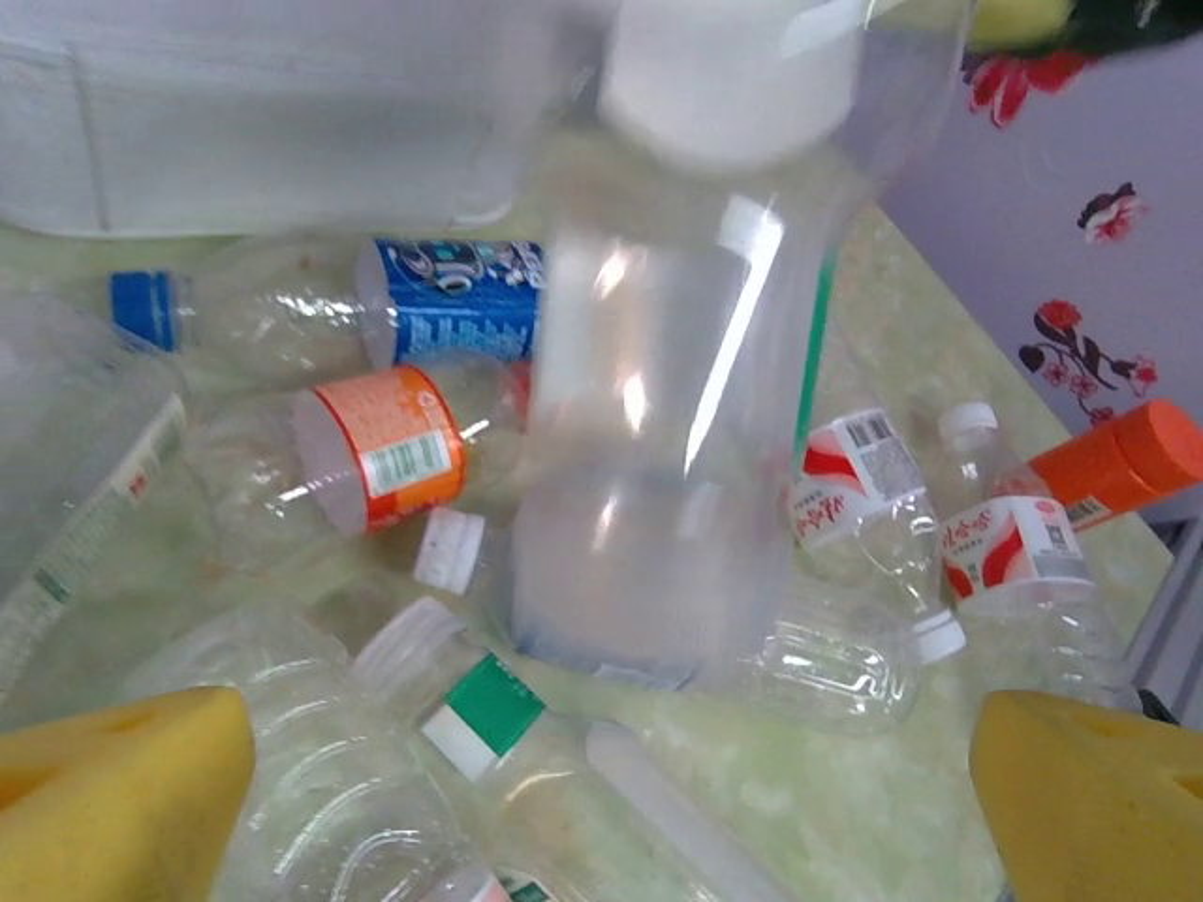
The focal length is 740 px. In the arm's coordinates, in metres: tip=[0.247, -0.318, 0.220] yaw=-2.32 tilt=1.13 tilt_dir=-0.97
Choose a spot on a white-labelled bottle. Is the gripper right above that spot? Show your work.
White-labelled bottle: at (867, 530)
Where the gripper would land: (361, 824)
Offset right in the image ≈ 0.204 m
Offset up in the image ≈ 0.133 m
Image right, in the arm's axes = (cos(yaw), sin(yaw)) = (cos(-2.32), sin(-2.32)) = (-0.681, -0.732)
Image up, in the arm's axes = (-sin(yaw), cos(yaw)) = (0.732, -0.681)
Move = offset right × image right + offset up × image up = 0.204 × (-0.681, -0.732) + 0.133 × (0.732, -0.681) = (-0.042, -0.240) m
Goal = tip + move = (0.247, -0.318) + (-0.042, -0.240) = (0.205, -0.558) m
Length of the move = √((-0.042)² + (-0.240)²) = 0.244 m
Lined up (within 0.02 m)? 0.244 ≥ 0.02, so no
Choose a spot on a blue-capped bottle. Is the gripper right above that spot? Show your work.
Blue-capped bottle: at (294, 309)
Where the gripper would land: (361, 824)
Offset right in the image ≈ -0.066 m
Offset up in the image ≈ 0.178 m
Image right, in the arm's axes = (cos(yaw), sin(yaw)) = (cos(-2.32), sin(-2.32)) = (-0.681, -0.732)
Image up, in the arm's axes = (-sin(yaw), cos(yaw)) = (0.732, -0.681)
Move = offset right × image right + offset up × image up = -0.066 × (-0.681, -0.732) + 0.178 × (0.732, -0.681) = (0.175, -0.073) m
Goal = tip + move = (0.247, -0.318) + (0.175, -0.073) = (0.422, -0.391) m
Length of the move = √(0.175² + (-0.073)²) = 0.190 m
Lined up (within 0.02 m)? 0.190 ≥ 0.02, so no
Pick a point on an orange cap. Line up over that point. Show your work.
Orange cap: at (1158, 436)
Where the gripper would land: (361, 824)
Offset right in the image ≈ 0.364 m
Offset up in the image ≈ 0.196 m
Image right, in the arm's axes = (cos(yaw), sin(yaw)) = (cos(-2.32), sin(-2.32)) = (-0.681, -0.732)
Image up, in the arm's axes = (-sin(yaw), cos(yaw)) = (0.732, -0.681)
Move = offset right × image right + offset up × image up = 0.364 × (-0.681, -0.732) + 0.196 × (0.732, -0.681) = (-0.104, -0.400) m
Goal = tip + move = (0.247, -0.318) + (-0.104, -0.400) = (0.143, -0.718) m
Length of the move = √((-0.104)² + (-0.400)²) = 0.413 m
Lined up already (within 0.02 m)? 0.413 ≥ 0.02, so no
